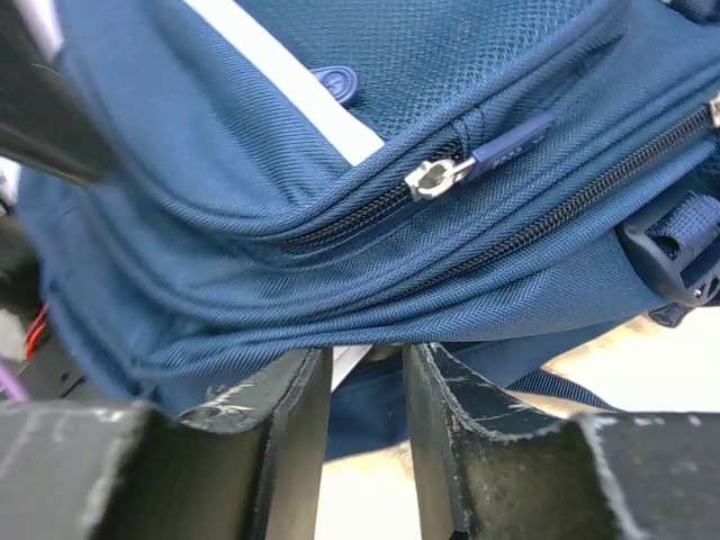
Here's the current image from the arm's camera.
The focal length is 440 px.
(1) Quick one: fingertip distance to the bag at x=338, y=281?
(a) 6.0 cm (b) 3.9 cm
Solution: (b)
